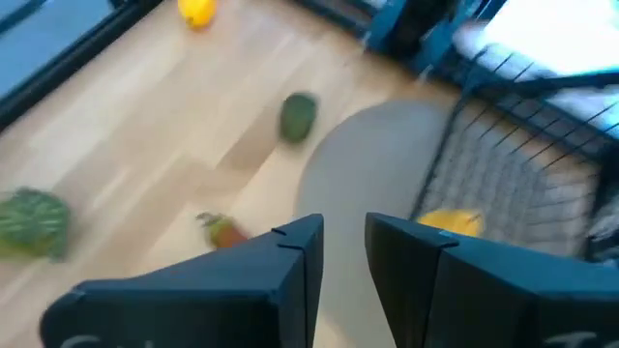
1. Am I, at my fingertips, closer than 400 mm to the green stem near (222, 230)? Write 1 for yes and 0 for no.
1
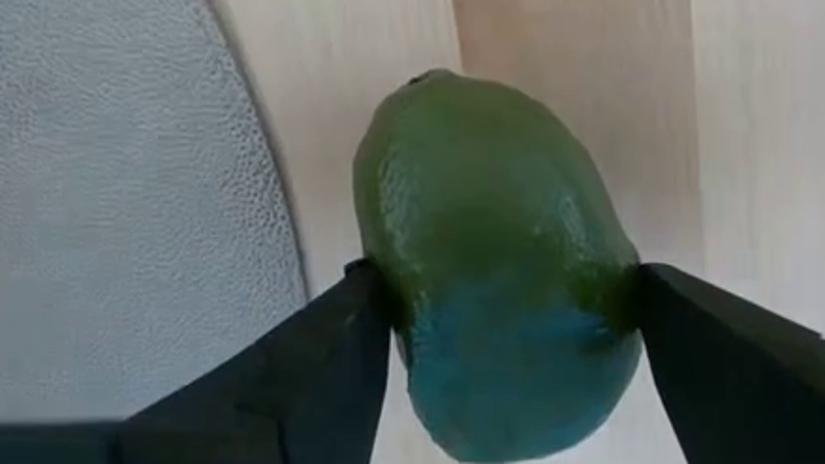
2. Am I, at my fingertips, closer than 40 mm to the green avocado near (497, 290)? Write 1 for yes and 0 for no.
1
